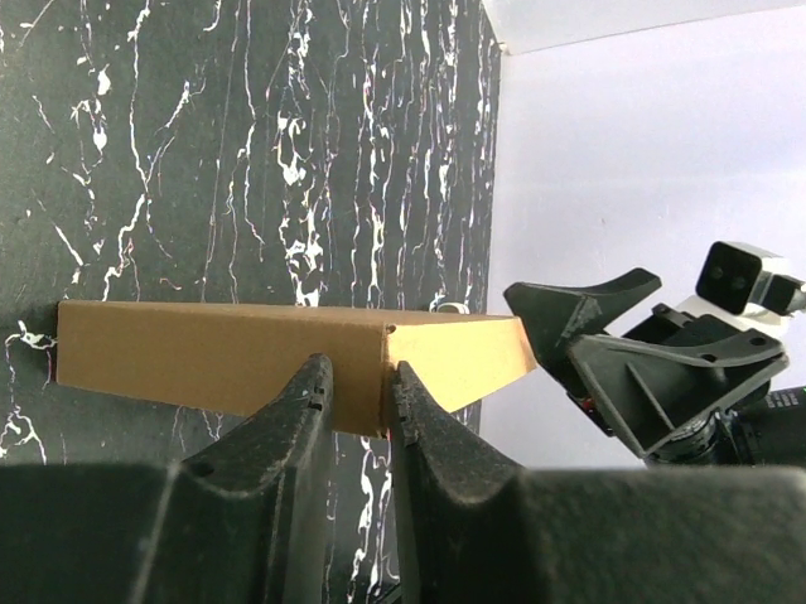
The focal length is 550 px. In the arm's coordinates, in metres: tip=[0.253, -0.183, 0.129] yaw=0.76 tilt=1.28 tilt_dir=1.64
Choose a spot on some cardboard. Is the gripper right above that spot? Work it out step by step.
Cardboard: at (208, 357)
Spot straight below the gripper: (241, 362)
Gap right in the image ~ -0.002 m
Gap up in the image ~ 0.001 m
Image right, in the arm's axes = (cos(yaw), sin(yaw)) = (cos(0.76), sin(0.76)) = (0.725, 0.689)
Image up, in the arm's axes = (-sin(yaw), cos(yaw)) = (-0.689, 0.725)
Move = gap right * image right + gap up * image up = -0.002 * (0.725, 0.689) + 0.001 * (-0.689, 0.725) = (-0.002, -0.001) m
Target = tip + move = (0.253, -0.183) + (-0.002, -0.001) = (0.251, -0.184) m
Distance to move = sqrt((-0.002)**2 + (-0.001)**2) = 0.002 m
Lined up (within 0.02 m)? 0.002 < 0.02, so yes
